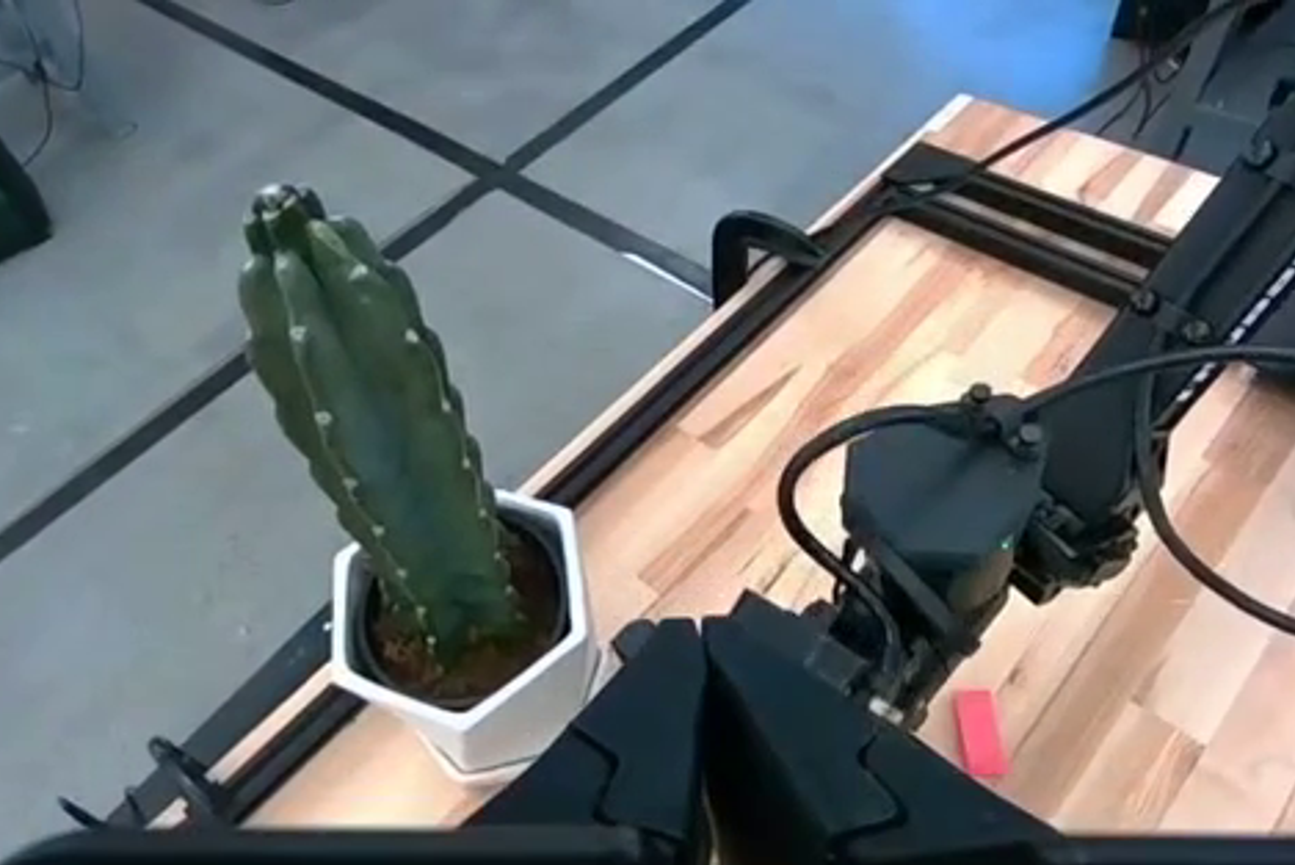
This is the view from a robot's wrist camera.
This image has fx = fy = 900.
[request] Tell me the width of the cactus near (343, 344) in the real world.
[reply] 0.062 meters
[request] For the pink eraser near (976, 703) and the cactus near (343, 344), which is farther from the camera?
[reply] the pink eraser
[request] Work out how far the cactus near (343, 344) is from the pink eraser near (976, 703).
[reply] 0.414 meters
